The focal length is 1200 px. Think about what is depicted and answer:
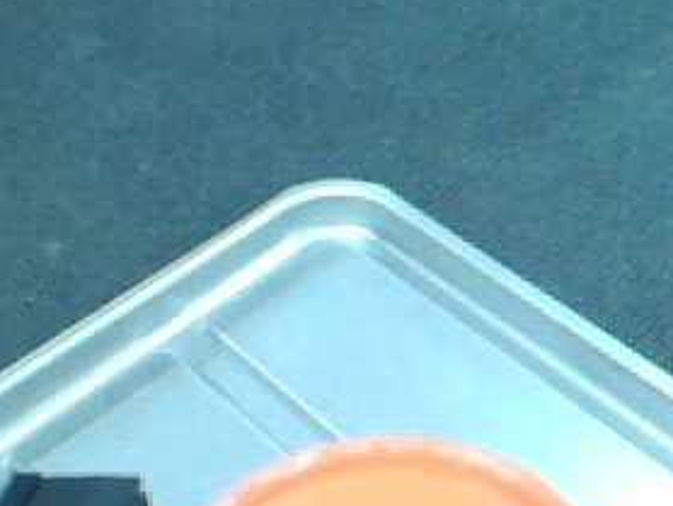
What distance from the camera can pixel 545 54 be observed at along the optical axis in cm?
29.9

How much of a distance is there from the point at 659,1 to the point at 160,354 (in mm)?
164

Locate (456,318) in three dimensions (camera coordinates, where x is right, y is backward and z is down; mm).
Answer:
(24, -235, 13)

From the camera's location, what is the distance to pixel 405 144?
0.917 ft

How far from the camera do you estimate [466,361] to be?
228 millimetres

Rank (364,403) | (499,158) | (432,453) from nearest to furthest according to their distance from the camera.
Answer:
(432,453), (364,403), (499,158)

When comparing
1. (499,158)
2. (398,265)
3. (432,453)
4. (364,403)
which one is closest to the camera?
(432,453)

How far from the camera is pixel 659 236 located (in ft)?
0.815

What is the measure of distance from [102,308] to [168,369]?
18mm

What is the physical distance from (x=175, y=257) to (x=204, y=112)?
0.050 m

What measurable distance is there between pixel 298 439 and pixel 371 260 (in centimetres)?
4.6

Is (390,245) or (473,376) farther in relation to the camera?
(390,245)

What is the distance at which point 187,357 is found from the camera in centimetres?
23.8

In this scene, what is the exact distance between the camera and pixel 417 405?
0.729 ft

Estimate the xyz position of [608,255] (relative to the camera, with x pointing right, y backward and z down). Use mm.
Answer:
(57, -246, 1)

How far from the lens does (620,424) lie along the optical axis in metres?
0.212

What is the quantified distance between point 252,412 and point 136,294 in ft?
0.121

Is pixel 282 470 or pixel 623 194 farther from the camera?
pixel 623 194

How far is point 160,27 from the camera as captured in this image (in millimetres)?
325

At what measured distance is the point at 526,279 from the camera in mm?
244

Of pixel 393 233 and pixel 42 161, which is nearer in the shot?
pixel 393 233

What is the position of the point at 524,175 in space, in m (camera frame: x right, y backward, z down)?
(0.042, -0.267, -0.018)
